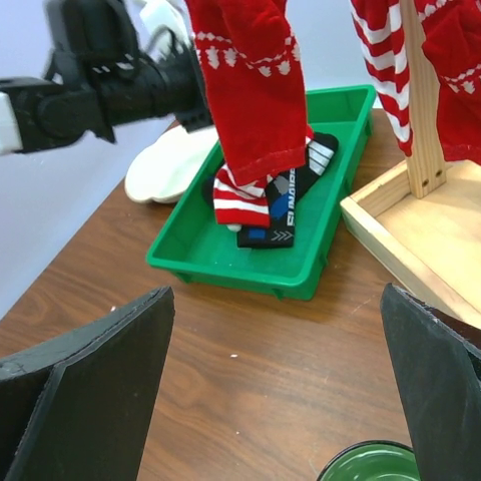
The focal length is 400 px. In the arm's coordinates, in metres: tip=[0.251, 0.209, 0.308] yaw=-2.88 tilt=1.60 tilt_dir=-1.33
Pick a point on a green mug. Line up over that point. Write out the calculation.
Green mug: at (372, 463)
Going straight down, the gripper lands at: (388, 467)
Gap right in the image ≈ -0.005 m
Gap up in the image ≈ -0.009 m
Image right, in the arm's axes = (cos(yaw), sin(yaw)) = (cos(-2.88), sin(-2.88)) = (-0.966, -0.259)
Image up, in the arm's axes = (-sin(yaw), cos(yaw)) = (0.259, -0.966)
Move = gap right × image right + gap up × image up = -0.005 × (-0.966, -0.259) + (-0.009) × (0.259, -0.966) = (0.002, 0.010) m
Target = tip + move = (0.251, 0.209) + (0.002, 0.010) = (0.253, 0.219) m
Distance to move = √(0.002² + 0.010²) = 0.010 m
Lined up already (within 0.02 m)? 0.010 < 0.02, so yes
